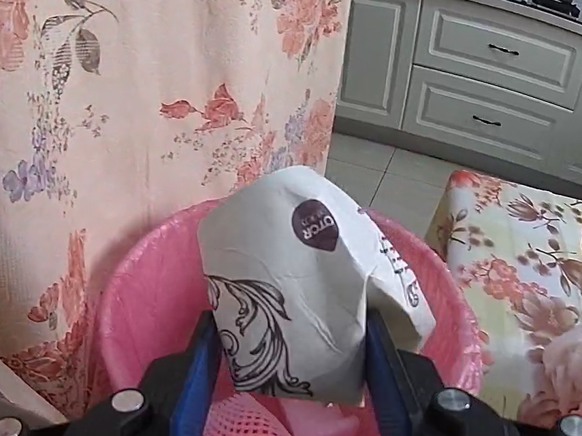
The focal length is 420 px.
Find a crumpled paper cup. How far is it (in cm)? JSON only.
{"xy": [294, 288], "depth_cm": 10.6}
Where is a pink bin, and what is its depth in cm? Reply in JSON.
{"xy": [157, 288], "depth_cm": 31.2}
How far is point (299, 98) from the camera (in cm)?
56.5
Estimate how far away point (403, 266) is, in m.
0.126
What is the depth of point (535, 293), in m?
0.369
